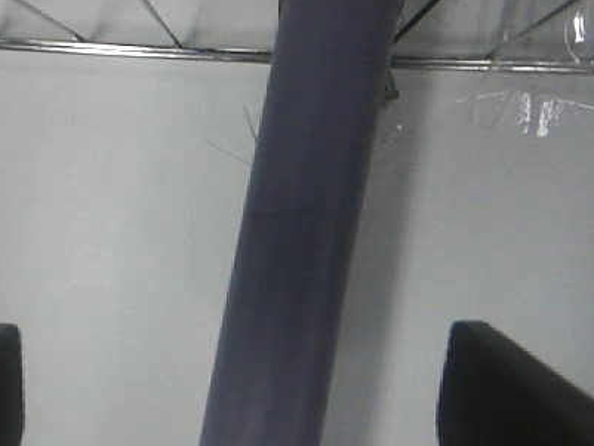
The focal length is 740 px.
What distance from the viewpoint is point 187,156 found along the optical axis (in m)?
0.28

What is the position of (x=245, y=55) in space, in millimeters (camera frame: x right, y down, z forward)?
(-19, -62, 272)

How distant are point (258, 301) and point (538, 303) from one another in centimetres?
14.2

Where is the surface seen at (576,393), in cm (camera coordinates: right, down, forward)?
(3.5, 2.2, 10.0)

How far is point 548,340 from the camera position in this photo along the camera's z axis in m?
0.28

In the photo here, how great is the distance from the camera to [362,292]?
0.929 feet

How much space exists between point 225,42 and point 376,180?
3.00 inches

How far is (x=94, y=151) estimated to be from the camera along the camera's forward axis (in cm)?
27.6

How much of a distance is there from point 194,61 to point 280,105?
10.0cm

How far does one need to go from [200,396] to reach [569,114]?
17.1 cm

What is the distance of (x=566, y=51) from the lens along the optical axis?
27.3 cm

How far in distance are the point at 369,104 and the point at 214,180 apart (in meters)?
0.11

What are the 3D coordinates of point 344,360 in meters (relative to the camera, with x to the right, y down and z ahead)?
(0.018, 0.052, 0.286)

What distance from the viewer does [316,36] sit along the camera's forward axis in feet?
0.59

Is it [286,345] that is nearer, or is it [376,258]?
[286,345]

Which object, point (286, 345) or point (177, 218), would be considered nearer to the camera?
point (286, 345)

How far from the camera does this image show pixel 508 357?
0.352 feet

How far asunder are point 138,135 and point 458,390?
0.19m

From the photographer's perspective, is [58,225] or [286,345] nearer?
[286,345]

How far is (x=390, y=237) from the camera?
0.922 feet

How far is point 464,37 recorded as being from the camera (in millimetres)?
272
